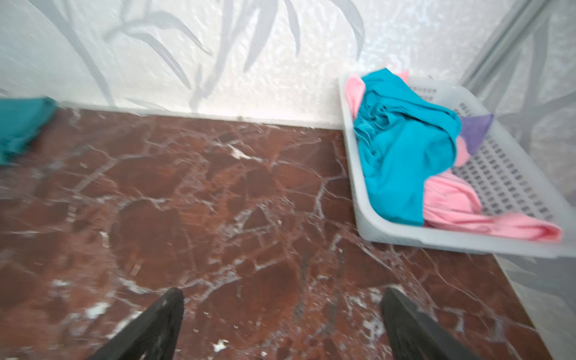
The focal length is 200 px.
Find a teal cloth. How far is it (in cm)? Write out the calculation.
Pixel: (406, 130)
Edge pixels: (357, 139), (455, 157)
Apparent span = √((455 - 357)² + (157 - 139)²) = 100 px
Actual span ≈ 14.8 cm
Distance from the camera = focal length × actual span / apparent span = 200 × 14.8 / 100 = 29.6 cm
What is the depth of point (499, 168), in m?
0.323
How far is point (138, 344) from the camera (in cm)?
6.5
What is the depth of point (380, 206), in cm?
26.3
